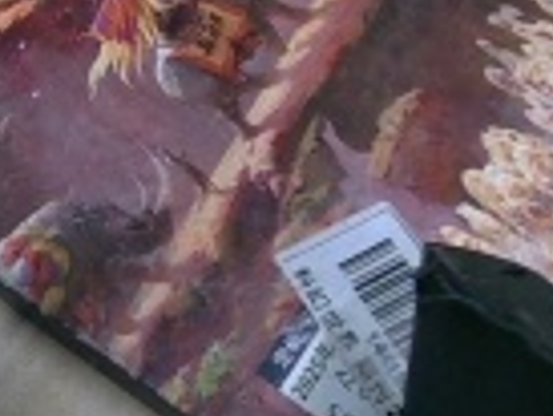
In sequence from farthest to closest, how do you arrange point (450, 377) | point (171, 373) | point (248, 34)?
point (248, 34) > point (171, 373) > point (450, 377)

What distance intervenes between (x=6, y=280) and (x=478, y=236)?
66 millimetres

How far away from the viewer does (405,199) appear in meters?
0.129

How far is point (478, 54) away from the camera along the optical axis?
14.6 centimetres

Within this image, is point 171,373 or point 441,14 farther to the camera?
point 441,14

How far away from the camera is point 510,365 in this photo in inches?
3.16

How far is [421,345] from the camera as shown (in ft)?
0.309

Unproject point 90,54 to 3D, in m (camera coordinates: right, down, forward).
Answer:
(-0.027, -0.022, 0.127)

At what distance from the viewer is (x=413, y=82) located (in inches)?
5.49

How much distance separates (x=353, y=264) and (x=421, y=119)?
2.7 centimetres

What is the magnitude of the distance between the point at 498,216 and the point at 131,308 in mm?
55

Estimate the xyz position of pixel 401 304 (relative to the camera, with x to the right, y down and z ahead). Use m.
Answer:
(0.016, 0.013, 0.122)

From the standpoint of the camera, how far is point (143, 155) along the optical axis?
12.1 centimetres

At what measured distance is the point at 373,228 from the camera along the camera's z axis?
0.126 m

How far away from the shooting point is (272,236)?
12.1 cm

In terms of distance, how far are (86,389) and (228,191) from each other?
0.034m

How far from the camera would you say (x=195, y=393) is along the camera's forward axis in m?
0.109

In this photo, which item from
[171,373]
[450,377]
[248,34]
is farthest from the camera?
[248,34]

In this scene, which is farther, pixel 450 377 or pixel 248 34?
pixel 248 34

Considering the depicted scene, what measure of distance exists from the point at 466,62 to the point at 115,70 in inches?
2.16

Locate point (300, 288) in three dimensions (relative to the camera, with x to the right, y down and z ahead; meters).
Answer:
(0.003, 0.011, 0.119)

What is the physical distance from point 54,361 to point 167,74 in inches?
1.78
